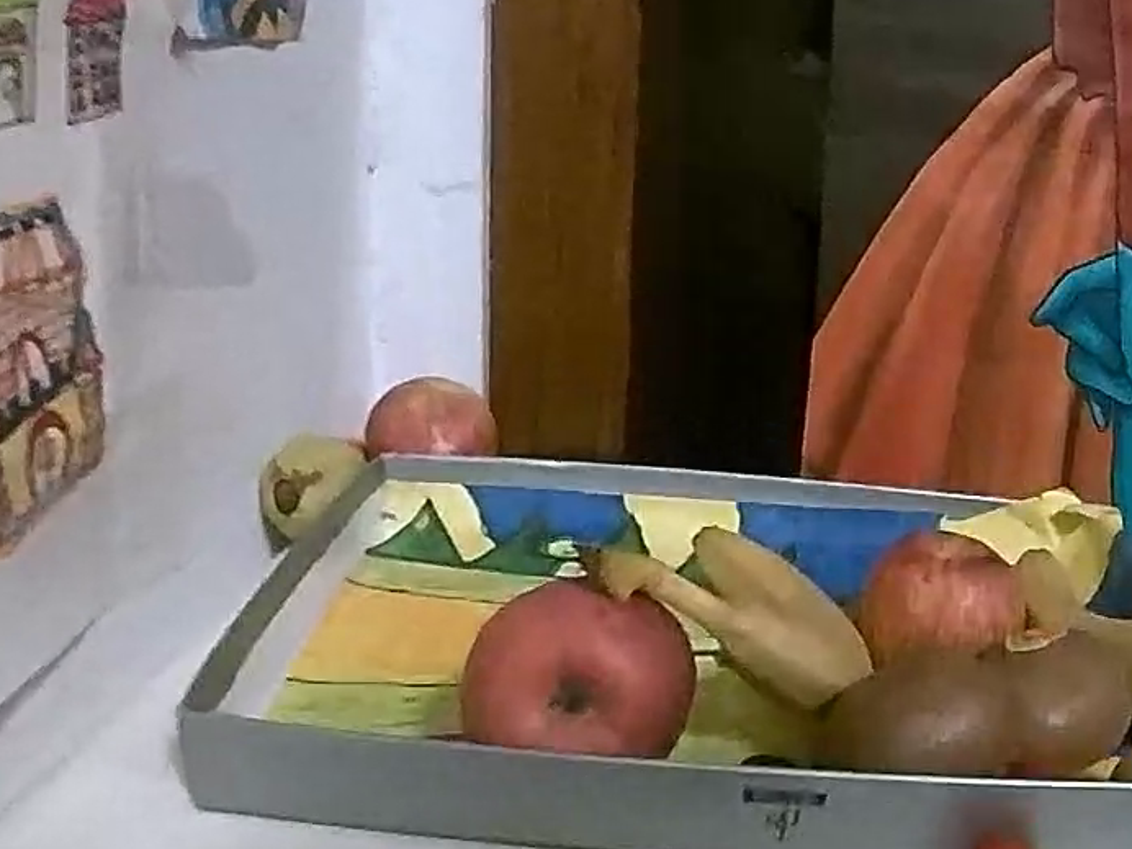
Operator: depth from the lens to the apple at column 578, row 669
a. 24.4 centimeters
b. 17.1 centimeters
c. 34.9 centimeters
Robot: c.
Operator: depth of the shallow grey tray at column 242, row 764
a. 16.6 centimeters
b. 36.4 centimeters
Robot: b.
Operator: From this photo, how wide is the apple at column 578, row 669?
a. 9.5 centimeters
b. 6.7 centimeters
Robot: b.
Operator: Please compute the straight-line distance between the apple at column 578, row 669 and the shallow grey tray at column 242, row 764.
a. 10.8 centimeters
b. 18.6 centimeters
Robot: a.
